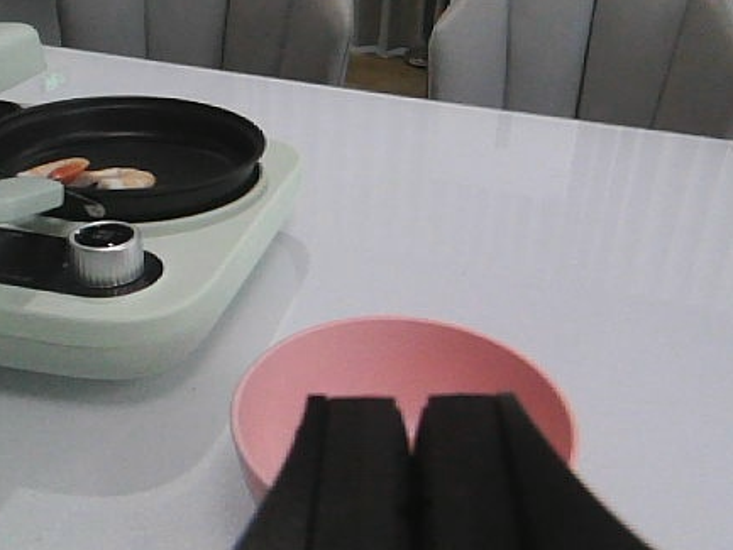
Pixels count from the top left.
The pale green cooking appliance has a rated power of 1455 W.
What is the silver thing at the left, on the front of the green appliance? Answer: A round control knob
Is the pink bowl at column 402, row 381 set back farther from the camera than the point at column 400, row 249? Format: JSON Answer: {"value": false}
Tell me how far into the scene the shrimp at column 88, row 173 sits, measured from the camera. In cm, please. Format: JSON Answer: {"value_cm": 49}
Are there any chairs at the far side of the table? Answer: Yes, there are padded chairs along the far side.
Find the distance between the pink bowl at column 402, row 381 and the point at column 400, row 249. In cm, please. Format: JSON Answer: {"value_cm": 20}
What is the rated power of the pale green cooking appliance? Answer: The pale green cooking appliance is rated at 1455 W.
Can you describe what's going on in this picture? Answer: A dark two-fingered gripper reaches over a pink bowl on a shiny white table. To the left, a pale green cooking appliance holds a black pan with some orange and whitish pieces that look like shrimp. Light-coloured padded chairs line the far side of the table.
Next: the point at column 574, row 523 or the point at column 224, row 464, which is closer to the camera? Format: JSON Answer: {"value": "point at column 574, row 523"}
